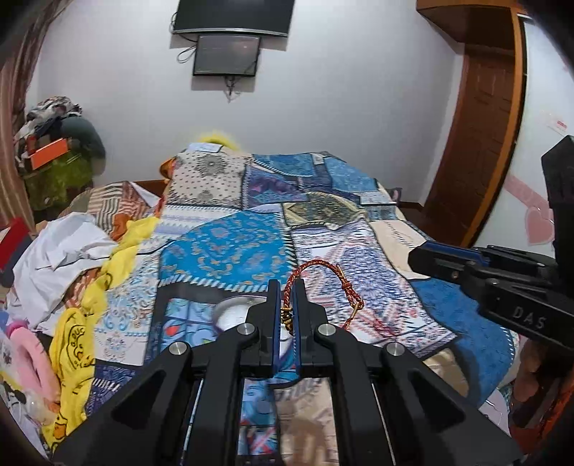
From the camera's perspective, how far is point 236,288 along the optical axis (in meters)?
0.31

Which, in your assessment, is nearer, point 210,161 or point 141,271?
point 141,271

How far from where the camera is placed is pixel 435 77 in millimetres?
1309

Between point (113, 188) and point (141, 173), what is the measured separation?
65.5 centimetres

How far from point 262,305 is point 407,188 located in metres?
2.33

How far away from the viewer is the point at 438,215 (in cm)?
184.0

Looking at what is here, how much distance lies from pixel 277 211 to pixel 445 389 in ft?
1.69

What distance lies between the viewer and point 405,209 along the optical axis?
2.13 meters

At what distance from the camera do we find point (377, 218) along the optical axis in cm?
68.8

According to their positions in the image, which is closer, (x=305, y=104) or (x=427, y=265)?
(x=427, y=265)

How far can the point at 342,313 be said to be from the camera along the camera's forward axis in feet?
0.80

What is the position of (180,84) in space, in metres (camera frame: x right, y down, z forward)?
(-0.688, -0.936, 1.057)

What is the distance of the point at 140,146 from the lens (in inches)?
47.35

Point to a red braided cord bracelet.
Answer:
(316, 267)

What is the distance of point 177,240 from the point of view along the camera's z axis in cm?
34.0

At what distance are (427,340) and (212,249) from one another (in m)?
0.34

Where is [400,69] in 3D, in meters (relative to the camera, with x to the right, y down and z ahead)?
(0.912, -1.316, 1.252)

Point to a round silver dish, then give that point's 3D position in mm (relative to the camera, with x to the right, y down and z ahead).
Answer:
(233,310), at (-66, 97, 253)

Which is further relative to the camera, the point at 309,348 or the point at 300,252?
the point at 300,252

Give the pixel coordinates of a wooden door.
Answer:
[477,125]
